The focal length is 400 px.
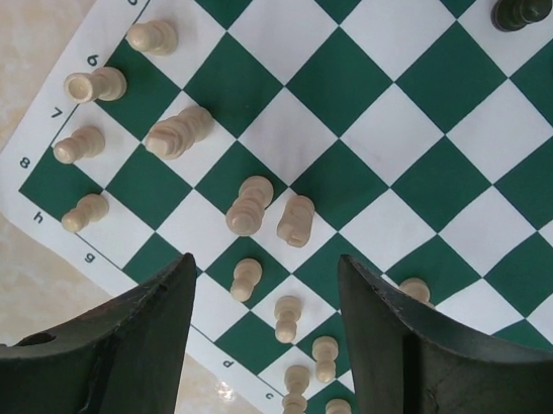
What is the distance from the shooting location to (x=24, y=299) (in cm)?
26.0

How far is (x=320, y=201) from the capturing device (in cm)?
21.4

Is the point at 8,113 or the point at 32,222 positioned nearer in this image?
the point at 8,113

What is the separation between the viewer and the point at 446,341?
0.07m

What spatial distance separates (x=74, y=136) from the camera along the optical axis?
7.94 inches

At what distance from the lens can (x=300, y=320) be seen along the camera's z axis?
24.2cm

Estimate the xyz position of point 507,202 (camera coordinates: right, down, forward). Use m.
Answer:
(0.120, -0.002, 0.204)

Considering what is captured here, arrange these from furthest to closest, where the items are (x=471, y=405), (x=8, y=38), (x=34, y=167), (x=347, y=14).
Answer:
(x=34, y=167) > (x=8, y=38) > (x=347, y=14) > (x=471, y=405)

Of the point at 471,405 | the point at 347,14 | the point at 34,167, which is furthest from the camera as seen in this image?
the point at 34,167

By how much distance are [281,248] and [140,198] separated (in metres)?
0.09

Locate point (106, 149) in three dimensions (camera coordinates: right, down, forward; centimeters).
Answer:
(-9.3, -3.1, 21.6)

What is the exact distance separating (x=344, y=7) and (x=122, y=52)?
0.11 m

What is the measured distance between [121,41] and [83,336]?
0.17 m

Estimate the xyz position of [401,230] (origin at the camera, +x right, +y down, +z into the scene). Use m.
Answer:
(0.068, 0.013, 0.214)

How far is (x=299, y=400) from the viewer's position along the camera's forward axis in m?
0.23

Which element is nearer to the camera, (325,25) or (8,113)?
(325,25)

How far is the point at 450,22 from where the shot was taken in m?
0.18

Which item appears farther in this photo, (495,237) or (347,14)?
(495,237)

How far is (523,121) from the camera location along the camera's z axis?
0.19 m

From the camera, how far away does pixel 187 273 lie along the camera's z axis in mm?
131

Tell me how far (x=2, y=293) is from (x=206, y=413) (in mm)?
161

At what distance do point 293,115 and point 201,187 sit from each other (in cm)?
6.4

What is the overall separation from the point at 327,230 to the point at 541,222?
0.11 m
